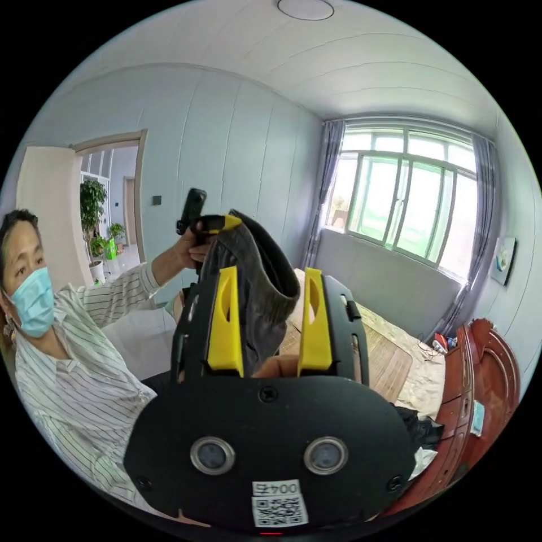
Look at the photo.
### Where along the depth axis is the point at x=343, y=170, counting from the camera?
Approximately 7.5 feet.

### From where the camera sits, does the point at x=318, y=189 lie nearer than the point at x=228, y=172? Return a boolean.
false

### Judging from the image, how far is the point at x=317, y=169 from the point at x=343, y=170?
About 1.6 feet.

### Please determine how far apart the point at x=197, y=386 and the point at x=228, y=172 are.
Somewhere around 7.3 feet.

